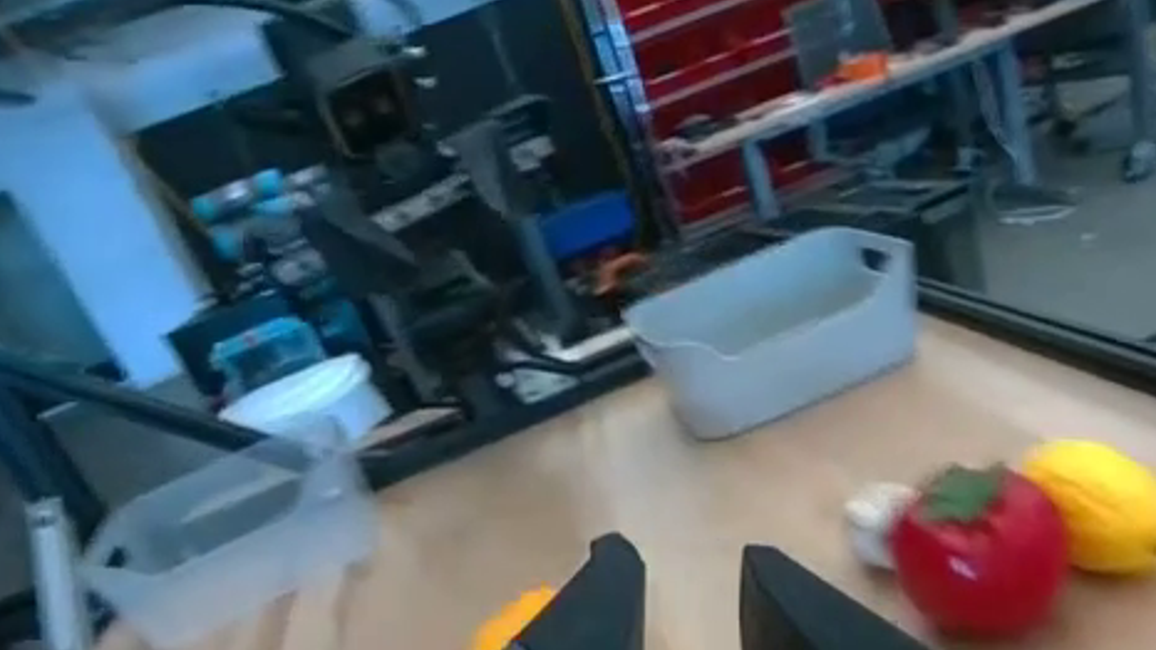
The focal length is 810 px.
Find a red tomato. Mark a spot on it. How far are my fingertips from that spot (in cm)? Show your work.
Where the fingertips would meet: at (703, 574), depth ~ 10.9 cm
Red tomato: at (976, 542), depth ~ 30.3 cm
Forward = object depth - fingertip depth = 30.3 - 10.9 = 19.4 cm
Right of the fingertips ~ 12.2 cm
Down from the fingertips ~ 2.1 cm
Distance = sqrt(forward**2 + right**2 + down**2) = sqrt(19.4**2 + 12.2**2 + 2.1**2) = 23.0 cm
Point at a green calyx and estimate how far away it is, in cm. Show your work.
Position in the image: (963, 489)
Edge pixels: (924, 493), (998, 493)
Size in the image = 998 - 924 = 74 px
True size ~ 2.8 cm
Depth = focal length * true size / size in the image = 810 * 2.8 / 74 = 30.6 cm
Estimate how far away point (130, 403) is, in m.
0.663
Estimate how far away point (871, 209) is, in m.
2.242
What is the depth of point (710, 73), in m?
3.686
